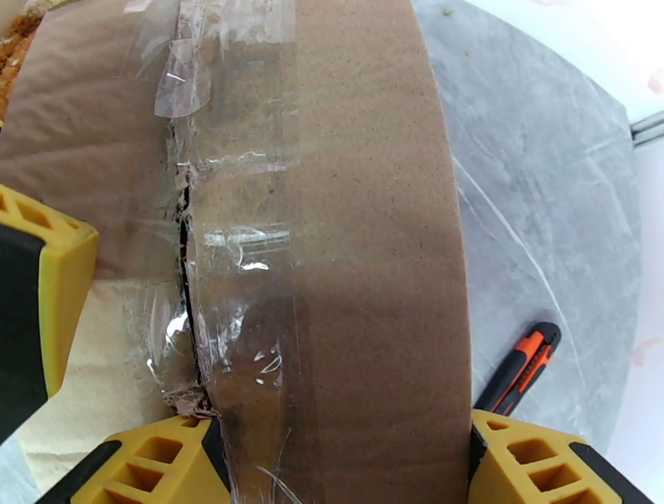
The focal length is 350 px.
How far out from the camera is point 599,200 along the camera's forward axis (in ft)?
1.023

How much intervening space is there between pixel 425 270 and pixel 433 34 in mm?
304

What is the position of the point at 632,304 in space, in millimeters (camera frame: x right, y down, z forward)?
(374, 65, 320)

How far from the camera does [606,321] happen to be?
0.301 m

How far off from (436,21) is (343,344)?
0.340 m

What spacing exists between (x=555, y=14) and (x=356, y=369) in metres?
0.433

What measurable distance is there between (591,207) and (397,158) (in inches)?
13.69

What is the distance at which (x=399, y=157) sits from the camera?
79 mm

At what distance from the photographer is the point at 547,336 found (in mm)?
256

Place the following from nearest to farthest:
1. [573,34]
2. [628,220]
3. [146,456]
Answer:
[146,456], [573,34], [628,220]

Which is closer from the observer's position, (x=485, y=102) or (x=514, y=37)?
(x=485, y=102)

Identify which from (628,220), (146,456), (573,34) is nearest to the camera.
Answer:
(146,456)

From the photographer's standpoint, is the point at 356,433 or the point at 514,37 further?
the point at 514,37

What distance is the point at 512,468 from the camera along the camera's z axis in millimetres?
54

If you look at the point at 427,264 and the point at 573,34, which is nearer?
the point at 427,264

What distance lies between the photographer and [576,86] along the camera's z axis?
0.326 metres

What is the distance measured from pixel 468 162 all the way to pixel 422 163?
0.215 m

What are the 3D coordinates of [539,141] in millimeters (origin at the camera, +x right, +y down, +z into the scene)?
(198, -113, 294)

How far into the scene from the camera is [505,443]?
0.210 feet

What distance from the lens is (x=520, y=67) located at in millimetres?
301

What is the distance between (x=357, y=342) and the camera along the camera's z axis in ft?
0.240

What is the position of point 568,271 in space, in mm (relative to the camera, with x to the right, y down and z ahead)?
(223, 17, 288)

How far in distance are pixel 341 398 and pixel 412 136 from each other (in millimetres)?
63
